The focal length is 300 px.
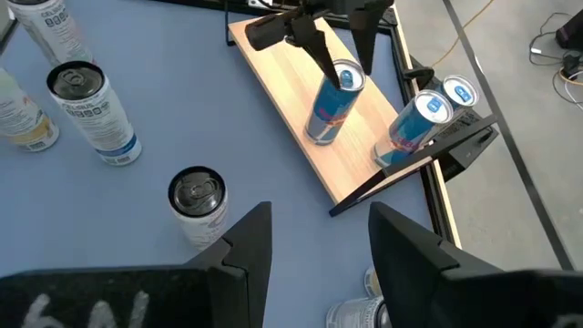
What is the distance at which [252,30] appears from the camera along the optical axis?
0.919ft

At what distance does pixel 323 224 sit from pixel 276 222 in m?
0.074

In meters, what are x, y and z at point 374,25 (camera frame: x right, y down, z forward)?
(0.084, -0.145, 0.310)

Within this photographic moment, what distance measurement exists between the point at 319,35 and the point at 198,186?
0.625 feet

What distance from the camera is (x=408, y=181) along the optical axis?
0.528 meters

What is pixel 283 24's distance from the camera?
0.940ft

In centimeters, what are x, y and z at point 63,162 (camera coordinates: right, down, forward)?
(-33.1, -0.2, 42.1)

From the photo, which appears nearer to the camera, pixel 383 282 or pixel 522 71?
pixel 383 282

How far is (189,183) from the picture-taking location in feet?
0.945

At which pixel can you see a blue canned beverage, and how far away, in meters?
(331, 104), 0.388 meters

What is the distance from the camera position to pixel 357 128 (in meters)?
0.502

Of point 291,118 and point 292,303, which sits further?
point 291,118

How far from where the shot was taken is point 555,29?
2544mm

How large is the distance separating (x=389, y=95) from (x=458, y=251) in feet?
1.931

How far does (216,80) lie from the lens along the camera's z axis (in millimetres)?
541

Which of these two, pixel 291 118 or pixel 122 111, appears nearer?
pixel 122 111

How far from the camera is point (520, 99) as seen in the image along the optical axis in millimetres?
2047
